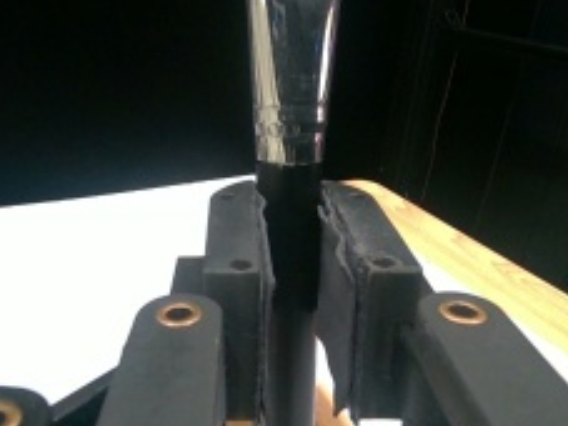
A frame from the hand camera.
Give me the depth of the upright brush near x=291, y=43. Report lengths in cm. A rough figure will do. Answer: The upright brush near x=291, y=43 sits about 8 centimeters away.
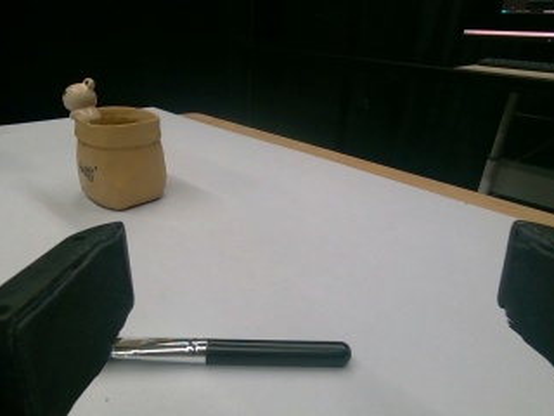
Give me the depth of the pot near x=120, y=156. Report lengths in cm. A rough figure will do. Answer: The pot near x=120, y=156 sits about 32 centimeters away.
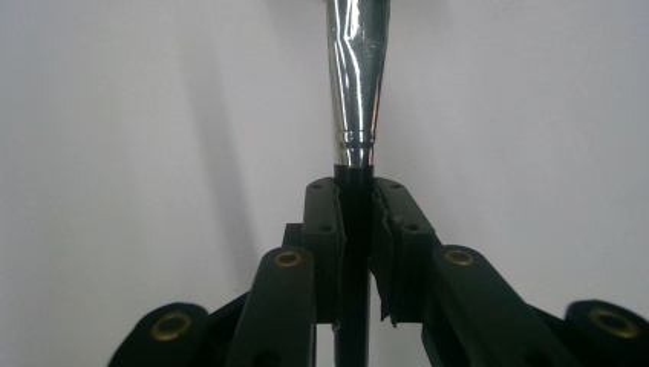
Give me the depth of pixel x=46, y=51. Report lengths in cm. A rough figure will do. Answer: Pixel x=46, y=51 sits about 20 centimeters away.
